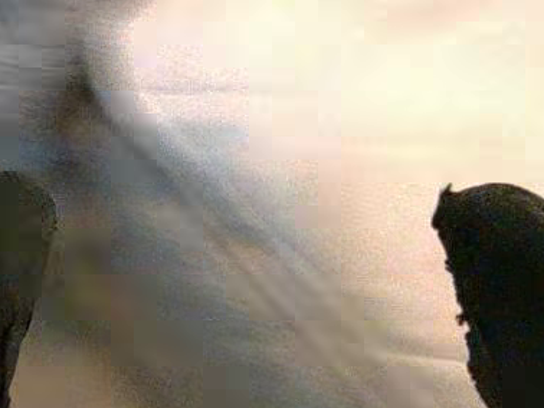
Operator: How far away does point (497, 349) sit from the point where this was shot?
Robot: About 89mm from the camera.
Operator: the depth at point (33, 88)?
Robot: Maybe 328mm.
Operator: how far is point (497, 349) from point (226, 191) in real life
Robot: I'd say 275mm.
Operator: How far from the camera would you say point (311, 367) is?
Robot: Its depth is about 383mm.
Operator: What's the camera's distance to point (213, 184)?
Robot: I'd say 361mm.
